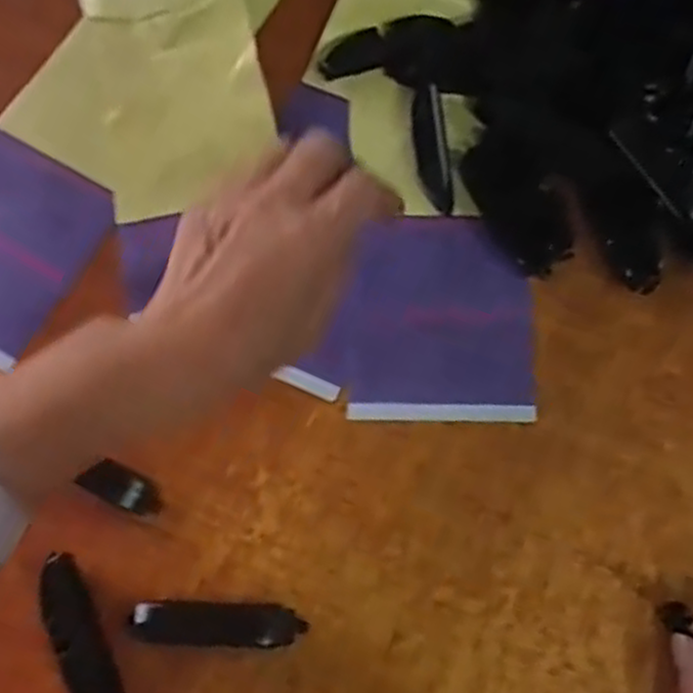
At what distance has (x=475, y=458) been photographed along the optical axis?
39.0 centimetres

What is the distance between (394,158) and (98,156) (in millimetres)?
166

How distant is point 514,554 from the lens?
374mm

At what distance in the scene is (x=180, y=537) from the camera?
1.220 ft

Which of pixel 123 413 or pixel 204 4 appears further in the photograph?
pixel 204 4

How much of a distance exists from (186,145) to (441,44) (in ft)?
0.508

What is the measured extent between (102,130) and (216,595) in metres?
0.262

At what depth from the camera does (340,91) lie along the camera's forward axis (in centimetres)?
45.2

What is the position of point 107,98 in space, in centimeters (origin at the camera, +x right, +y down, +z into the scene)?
(-13.6, -14.1, 44.0)

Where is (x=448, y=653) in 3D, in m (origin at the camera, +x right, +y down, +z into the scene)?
(0.048, 0.144, 0.360)

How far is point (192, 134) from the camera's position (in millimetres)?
434

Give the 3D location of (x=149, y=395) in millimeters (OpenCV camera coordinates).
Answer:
(-76, 19, 298)

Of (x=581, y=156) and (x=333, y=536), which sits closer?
(x=333, y=536)

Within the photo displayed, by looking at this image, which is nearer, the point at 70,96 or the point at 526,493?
the point at 526,493

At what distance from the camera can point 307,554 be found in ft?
1.225

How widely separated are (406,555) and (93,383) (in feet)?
0.568

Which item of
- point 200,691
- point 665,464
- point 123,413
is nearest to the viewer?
point 123,413

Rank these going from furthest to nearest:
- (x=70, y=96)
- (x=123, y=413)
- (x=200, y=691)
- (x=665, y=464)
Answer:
1. (x=70, y=96)
2. (x=665, y=464)
3. (x=200, y=691)
4. (x=123, y=413)

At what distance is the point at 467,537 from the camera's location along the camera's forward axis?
1.236ft

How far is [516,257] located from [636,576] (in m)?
0.171

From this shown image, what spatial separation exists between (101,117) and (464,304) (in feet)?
0.750

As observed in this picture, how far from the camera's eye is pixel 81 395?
0.287 metres

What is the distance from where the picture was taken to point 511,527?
0.379 m
